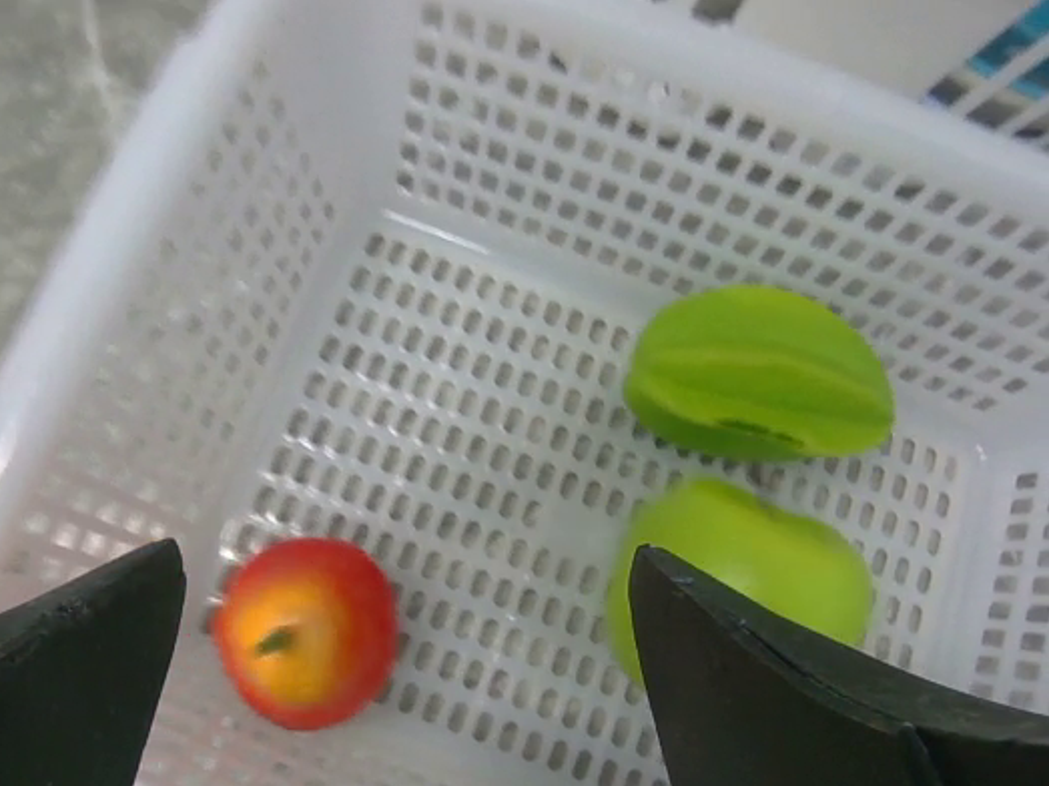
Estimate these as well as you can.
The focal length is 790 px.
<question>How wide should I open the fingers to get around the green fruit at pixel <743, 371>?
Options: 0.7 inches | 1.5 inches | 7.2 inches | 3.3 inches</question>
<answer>3.3 inches</answer>
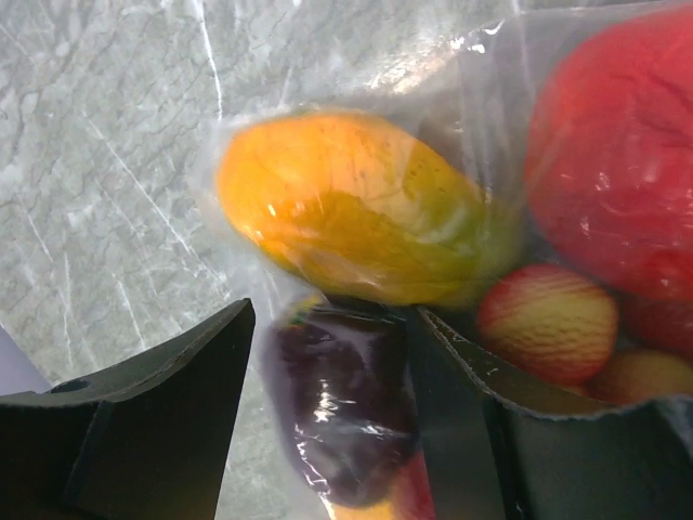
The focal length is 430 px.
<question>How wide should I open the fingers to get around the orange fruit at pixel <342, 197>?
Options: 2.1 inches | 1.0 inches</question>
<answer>2.1 inches</answer>
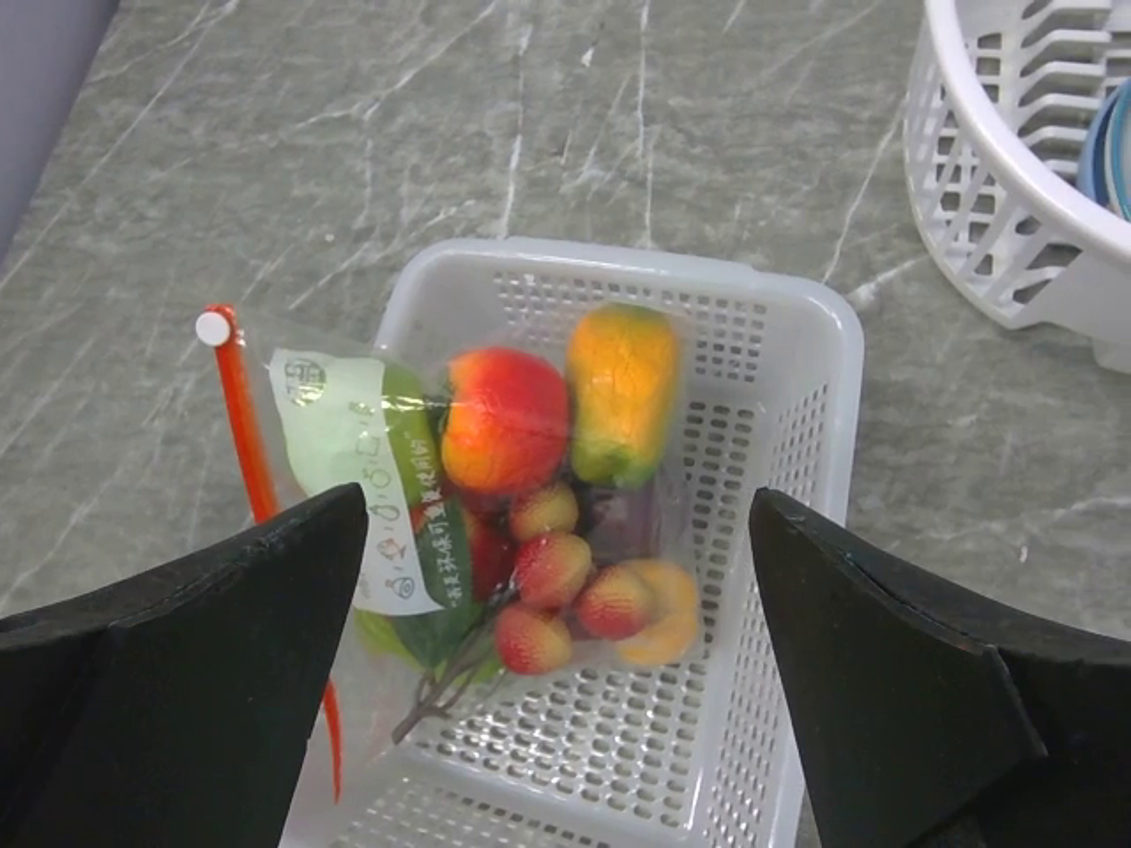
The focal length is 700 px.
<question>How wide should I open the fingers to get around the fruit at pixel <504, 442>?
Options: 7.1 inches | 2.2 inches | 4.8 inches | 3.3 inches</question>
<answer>2.2 inches</answer>
